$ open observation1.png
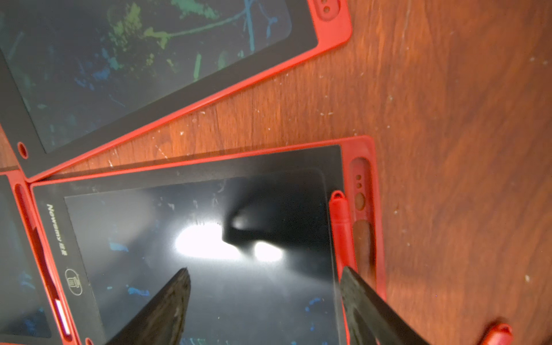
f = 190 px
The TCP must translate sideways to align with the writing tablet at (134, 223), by 8.6 centimetres left.
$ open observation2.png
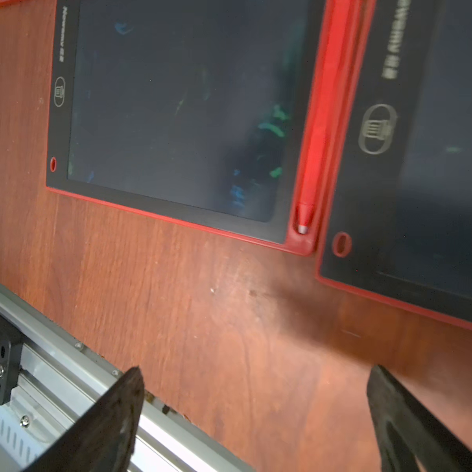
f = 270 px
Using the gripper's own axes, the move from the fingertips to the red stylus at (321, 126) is 2.9 centimetres right, 7.4 centimetres up and 7.6 centimetres forward.
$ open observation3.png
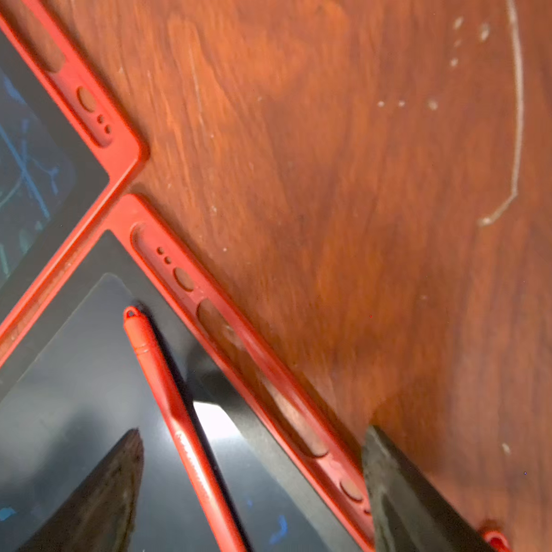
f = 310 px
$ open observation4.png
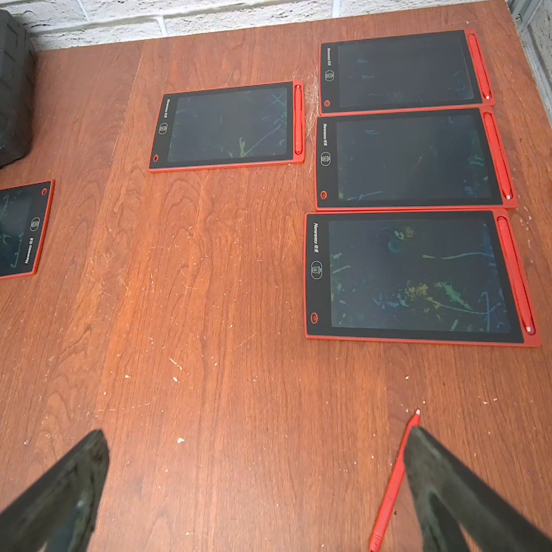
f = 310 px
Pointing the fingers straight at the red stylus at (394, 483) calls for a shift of 11.8 centimetres right and 18.9 centimetres down.
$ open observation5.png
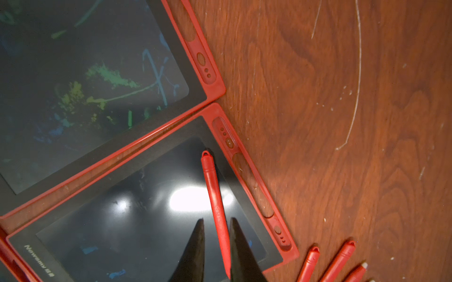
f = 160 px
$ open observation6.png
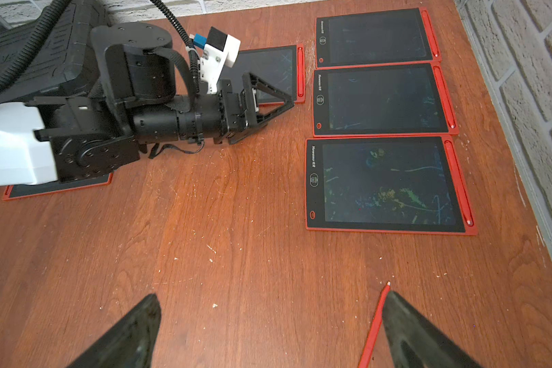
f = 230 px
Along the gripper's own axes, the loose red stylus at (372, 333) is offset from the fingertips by 11.8 centimetres right, 19.3 centimetres down and 10.7 centimetres forward.
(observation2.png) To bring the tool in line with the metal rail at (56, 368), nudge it left.
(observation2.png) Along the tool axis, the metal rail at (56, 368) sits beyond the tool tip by 9.0 centimetres.
